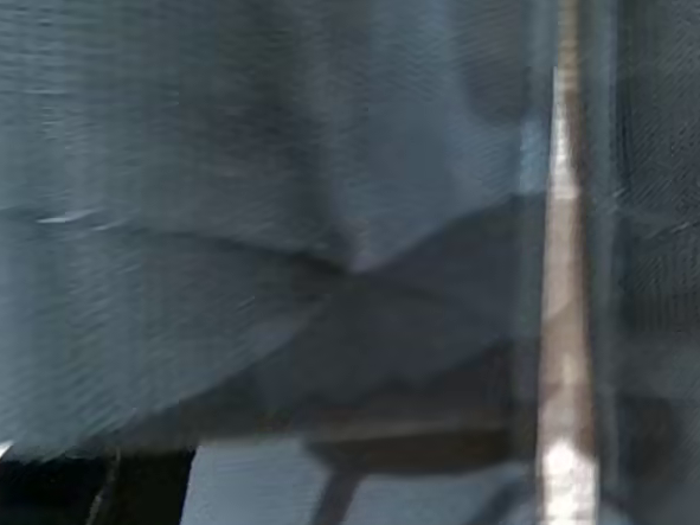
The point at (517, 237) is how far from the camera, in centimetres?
I'd estimate 12.9 centimetres.
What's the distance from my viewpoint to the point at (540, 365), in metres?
It's 0.137 metres away.
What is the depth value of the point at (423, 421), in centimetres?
The point at (423, 421) sits about 13.5 centimetres away.
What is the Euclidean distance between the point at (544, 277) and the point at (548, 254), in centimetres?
I'd say 0.4 centimetres.
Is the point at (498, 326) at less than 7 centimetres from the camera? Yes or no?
No.
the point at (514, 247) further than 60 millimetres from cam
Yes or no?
Yes.
